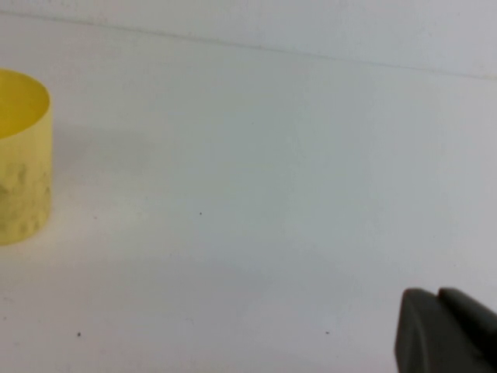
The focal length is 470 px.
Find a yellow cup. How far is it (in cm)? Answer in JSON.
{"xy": [25, 99], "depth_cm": 28.3}
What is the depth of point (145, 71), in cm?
47.1
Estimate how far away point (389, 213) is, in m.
0.363
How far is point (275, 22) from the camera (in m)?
0.537
